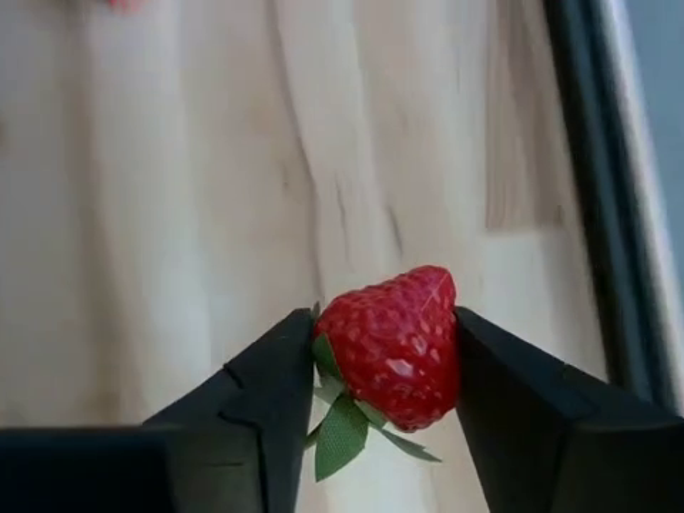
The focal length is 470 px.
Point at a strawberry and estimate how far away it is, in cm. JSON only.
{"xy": [386, 322], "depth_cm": 9.2}
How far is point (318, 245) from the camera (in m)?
0.220
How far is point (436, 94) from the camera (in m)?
0.228
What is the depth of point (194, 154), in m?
0.222
